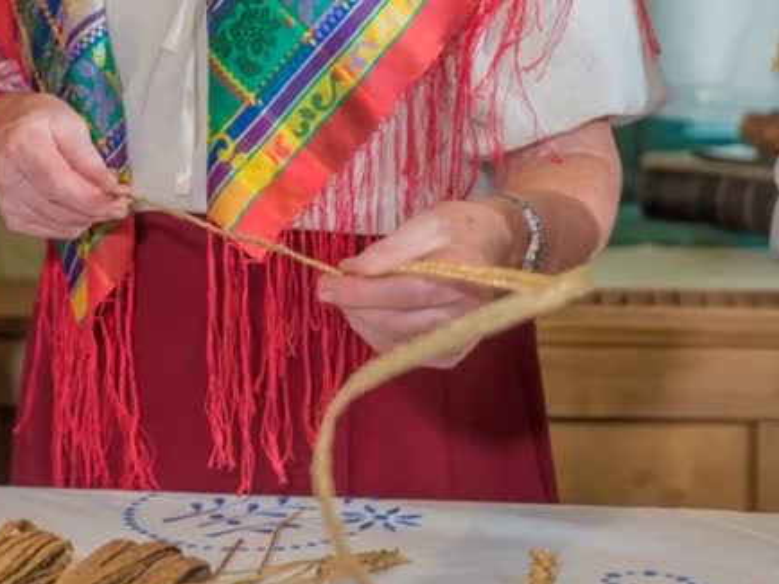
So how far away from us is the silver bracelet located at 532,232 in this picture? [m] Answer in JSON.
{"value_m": 2.06}
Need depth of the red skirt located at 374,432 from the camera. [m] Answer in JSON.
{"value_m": 2.35}
